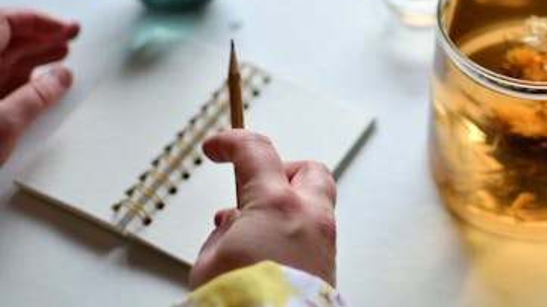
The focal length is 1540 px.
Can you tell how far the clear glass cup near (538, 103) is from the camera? 75.5 cm
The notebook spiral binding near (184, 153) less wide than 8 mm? nope
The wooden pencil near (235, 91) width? 0.6 cm
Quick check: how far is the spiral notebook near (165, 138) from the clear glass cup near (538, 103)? 22.1 cm
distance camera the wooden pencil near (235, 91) 75.3 cm
